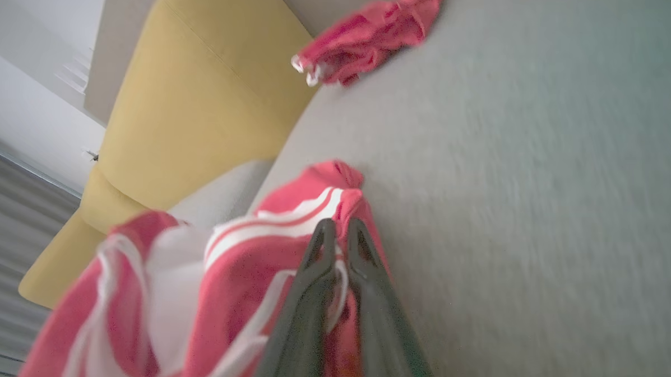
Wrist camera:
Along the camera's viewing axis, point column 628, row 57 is 12.4 cm out.
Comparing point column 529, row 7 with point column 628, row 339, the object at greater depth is point column 529, row 7.
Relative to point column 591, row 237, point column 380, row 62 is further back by 23.7 cm.
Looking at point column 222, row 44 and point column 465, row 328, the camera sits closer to point column 465, row 328.
